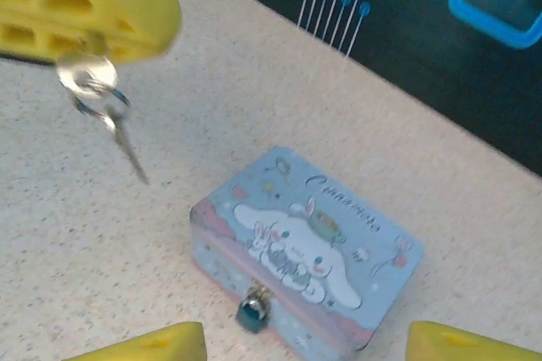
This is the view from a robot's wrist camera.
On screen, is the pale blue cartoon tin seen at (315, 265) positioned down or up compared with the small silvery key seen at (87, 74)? Down
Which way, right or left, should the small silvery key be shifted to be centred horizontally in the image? Right
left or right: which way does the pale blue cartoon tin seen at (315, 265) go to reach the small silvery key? Left
